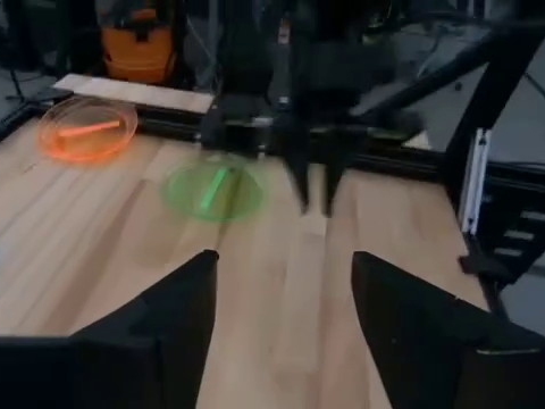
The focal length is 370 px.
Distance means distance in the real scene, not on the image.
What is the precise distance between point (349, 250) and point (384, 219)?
0.303ft

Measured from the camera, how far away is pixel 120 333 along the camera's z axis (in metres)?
0.059

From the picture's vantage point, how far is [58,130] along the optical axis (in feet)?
1.980

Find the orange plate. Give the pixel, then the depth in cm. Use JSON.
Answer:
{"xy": [87, 128], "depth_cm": 61.2}

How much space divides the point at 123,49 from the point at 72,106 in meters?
1.995

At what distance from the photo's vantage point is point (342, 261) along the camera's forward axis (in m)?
0.474

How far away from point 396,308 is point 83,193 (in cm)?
52.2

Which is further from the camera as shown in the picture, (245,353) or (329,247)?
(329,247)

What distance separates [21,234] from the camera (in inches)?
17.33

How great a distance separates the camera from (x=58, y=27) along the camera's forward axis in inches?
98.34

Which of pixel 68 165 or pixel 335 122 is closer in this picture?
pixel 335 122

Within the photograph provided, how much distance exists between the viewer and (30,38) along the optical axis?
8.460 feet

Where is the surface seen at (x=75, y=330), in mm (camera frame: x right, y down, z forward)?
(-199, 127, 360)

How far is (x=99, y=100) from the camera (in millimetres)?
672

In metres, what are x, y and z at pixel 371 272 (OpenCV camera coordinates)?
(0.025, 0.017, 0.092)

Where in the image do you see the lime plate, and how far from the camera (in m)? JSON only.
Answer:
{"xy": [214, 190], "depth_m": 0.547}

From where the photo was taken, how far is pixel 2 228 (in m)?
0.444

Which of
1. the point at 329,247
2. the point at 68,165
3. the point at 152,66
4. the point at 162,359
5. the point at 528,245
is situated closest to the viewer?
the point at 162,359

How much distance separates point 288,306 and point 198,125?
0.379 metres
